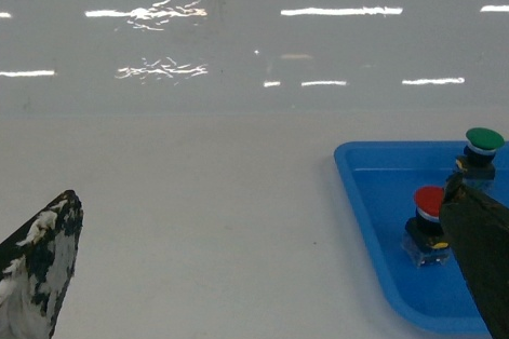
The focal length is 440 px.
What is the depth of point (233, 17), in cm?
68.4
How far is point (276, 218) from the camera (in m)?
0.486
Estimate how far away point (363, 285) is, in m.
0.406
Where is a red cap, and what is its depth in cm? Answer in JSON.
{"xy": [427, 197], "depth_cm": 39.8}
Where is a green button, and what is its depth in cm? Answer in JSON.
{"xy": [484, 138], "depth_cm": 47.9}
